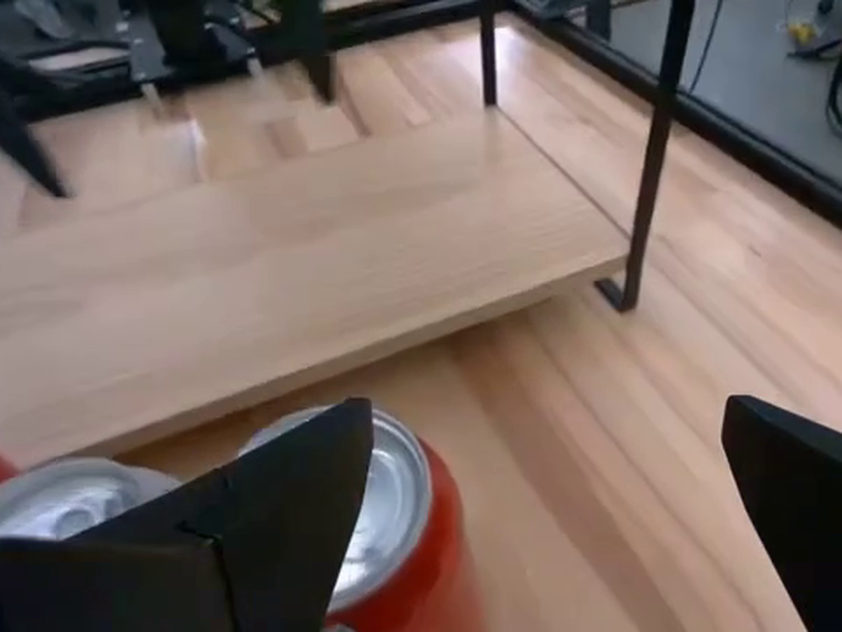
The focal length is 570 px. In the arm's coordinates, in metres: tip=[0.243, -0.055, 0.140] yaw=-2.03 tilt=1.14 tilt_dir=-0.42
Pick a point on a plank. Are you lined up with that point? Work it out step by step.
Plank: at (151, 315)
Where the gripper would land if lowered straight down: below the picture
Gap right in the picture ≈ -0.207 m
Gap up in the picture ≈ 0.151 m
Picture right, in the arm's axes = (cos(yaw), sin(yaw)) = (cos(-2.03), sin(-2.03)) = (-0.443, -0.896)
Picture up, in the arm's axes = (-sin(yaw), cos(yaw)) = (0.896, -0.443)
Move = gap right * picture right + gap up * picture up = -0.207 * (-0.443, -0.896) + 0.151 * (0.896, -0.443) = (0.227, 0.119) m
New position = tip + move = (0.243, -0.055) + (0.227, 0.119) = (0.470, 0.064) m
Distance to move = sqrt(0.227^2 + 0.119^2) = 0.256 m
Lined up (within 0.02 m)? 0.256 >= 0.02, so no
